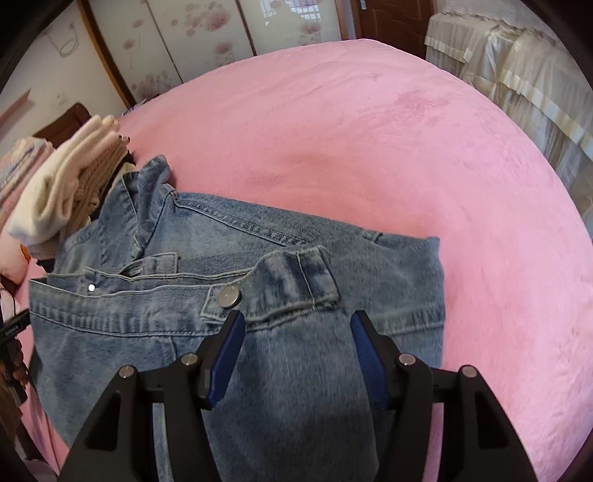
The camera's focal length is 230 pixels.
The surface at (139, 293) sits 7 in from the camera.
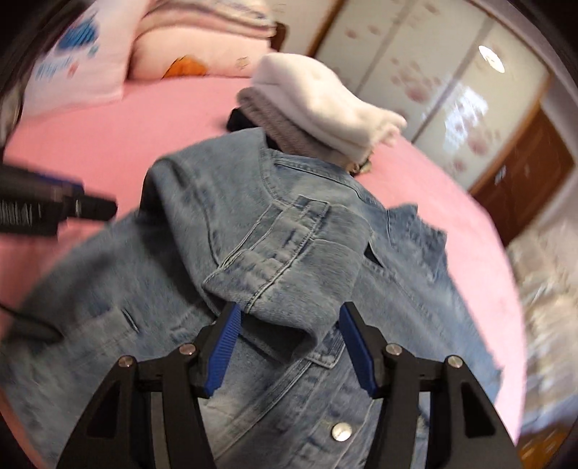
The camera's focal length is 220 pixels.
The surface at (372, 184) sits 18 in from the camera.
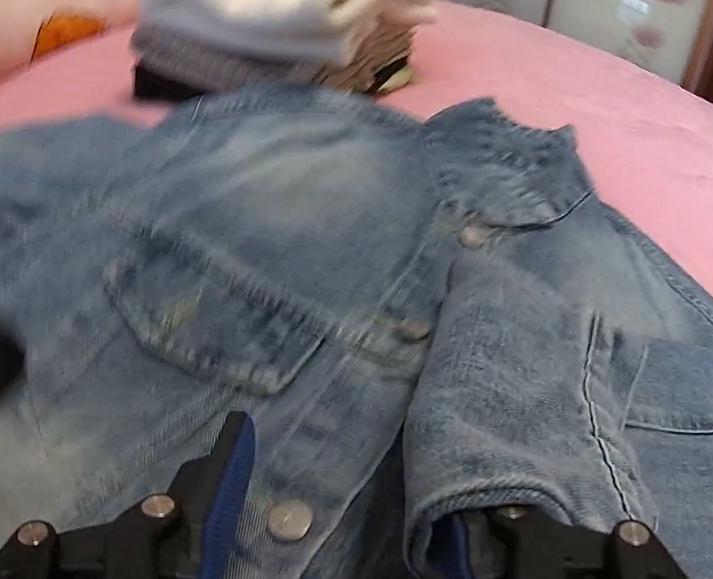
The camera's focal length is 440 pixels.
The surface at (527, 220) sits 12 in from the camera.
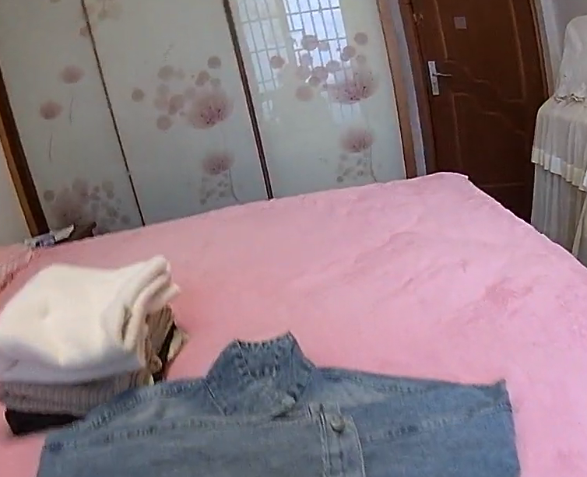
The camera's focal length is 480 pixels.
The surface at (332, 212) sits 58 in from the camera.
